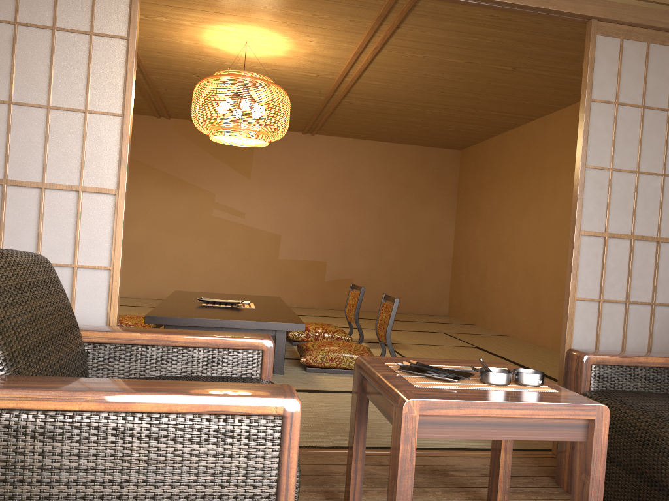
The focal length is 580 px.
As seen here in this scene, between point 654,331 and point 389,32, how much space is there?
271 cm

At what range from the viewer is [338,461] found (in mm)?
2303

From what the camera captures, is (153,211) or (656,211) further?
(153,211)

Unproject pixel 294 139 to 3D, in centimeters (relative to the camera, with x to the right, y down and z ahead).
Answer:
(-57, -174, 824)

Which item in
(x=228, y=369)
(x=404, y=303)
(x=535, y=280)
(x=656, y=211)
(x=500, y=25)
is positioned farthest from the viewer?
(x=404, y=303)

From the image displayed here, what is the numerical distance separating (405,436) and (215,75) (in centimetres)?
376

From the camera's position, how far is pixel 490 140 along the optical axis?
7.68 meters

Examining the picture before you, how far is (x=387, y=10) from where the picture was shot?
3895mm

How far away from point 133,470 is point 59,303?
726 mm

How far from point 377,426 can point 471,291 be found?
17.8ft

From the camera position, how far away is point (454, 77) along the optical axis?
5265 mm

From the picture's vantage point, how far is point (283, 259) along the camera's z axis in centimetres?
827

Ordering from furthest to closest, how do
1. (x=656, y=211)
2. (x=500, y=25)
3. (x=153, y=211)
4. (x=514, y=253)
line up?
(x=153, y=211) → (x=514, y=253) → (x=500, y=25) → (x=656, y=211)

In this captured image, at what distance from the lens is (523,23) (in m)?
3.98

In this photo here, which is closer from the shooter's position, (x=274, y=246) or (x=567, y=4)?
(x=567, y=4)

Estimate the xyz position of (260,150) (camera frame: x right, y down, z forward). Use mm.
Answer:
(-1045, -1577, 8167)

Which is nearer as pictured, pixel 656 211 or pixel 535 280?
pixel 656 211

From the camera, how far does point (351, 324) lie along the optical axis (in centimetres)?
554

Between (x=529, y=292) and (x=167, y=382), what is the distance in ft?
18.9

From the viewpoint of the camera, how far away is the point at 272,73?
18.2ft

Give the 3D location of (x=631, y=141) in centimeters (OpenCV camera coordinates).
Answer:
(188, -76, 367)

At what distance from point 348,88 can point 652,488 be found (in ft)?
15.7

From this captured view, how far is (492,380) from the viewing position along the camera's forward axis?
1.56 m
